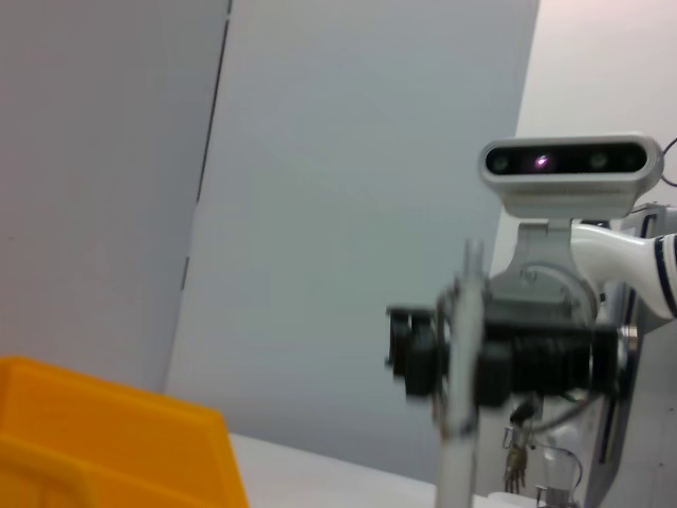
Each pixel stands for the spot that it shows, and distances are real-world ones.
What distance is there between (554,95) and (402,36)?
2.028 metres

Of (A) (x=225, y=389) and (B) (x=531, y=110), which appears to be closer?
(A) (x=225, y=389)

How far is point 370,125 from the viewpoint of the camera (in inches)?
32.34

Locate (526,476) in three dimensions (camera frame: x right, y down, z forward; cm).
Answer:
(70.6, 80.0, 235.8)

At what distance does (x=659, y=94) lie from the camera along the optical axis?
8.340ft

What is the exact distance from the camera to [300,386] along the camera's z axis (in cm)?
83.0

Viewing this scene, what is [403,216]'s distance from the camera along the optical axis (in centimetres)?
82.2

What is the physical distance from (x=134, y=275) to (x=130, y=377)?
12.6 cm

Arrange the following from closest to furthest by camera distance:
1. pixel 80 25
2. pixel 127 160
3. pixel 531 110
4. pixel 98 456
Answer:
pixel 98 456, pixel 80 25, pixel 127 160, pixel 531 110

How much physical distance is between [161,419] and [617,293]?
179.0 cm

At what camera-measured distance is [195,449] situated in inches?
17.38

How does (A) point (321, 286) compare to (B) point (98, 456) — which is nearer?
(B) point (98, 456)

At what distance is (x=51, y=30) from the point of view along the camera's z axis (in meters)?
0.517

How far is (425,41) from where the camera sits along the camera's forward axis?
81.9 cm

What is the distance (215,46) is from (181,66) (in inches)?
3.58

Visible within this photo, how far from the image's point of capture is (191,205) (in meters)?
0.816

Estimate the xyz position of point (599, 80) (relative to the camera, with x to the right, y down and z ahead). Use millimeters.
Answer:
(1073, -705, 2610)

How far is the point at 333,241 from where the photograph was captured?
2.702 feet

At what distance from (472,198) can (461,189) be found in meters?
0.017

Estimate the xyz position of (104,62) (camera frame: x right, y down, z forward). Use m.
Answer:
(-0.206, -0.176, 0.591)

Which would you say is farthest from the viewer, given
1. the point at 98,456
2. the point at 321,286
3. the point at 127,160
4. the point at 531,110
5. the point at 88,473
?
the point at 531,110

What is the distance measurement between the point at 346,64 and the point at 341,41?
29 mm

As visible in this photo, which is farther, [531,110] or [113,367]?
[531,110]
